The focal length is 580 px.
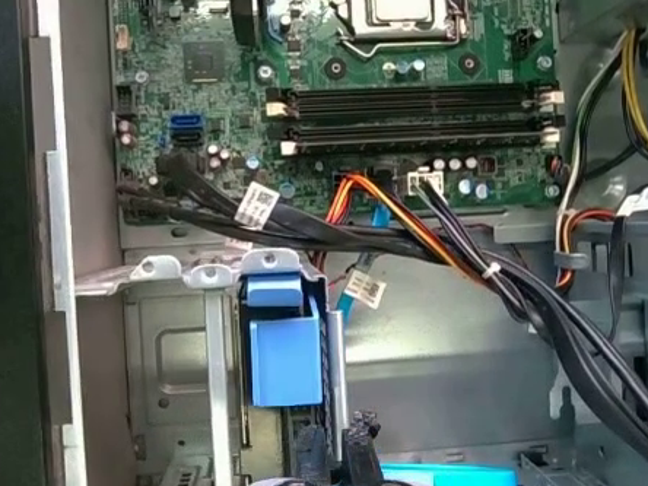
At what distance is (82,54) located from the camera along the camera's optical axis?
24.5 cm

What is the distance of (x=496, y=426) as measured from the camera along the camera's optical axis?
0.347 metres

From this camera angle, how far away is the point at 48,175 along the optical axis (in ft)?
0.510

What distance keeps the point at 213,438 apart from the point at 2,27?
13.1cm

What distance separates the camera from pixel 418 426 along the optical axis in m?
0.342

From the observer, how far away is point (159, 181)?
300mm

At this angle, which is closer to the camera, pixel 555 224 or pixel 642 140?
pixel 642 140

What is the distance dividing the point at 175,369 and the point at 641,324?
0.881 ft

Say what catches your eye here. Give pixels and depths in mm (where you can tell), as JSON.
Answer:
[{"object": "disk", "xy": [453, 483]}, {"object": "blue latch", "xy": [282, 358], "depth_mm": 175}, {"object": "motherboard", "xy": [329, 15], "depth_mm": 313}, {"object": "grey drive cage", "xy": [171, 352], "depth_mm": 323}]

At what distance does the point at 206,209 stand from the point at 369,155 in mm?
101

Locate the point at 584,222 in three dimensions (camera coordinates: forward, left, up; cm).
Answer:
(30.3, -13.5, 1.1)

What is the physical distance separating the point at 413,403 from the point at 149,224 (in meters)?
0.183

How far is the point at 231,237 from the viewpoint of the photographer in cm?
25.6

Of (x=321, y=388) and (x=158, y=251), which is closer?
(x=321, y=388)

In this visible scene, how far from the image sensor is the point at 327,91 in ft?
1.010

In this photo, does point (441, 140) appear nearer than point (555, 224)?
Yes

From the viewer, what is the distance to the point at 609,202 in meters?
0.342

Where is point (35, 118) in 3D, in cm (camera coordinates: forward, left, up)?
(15.2, 7.9, 3.4)
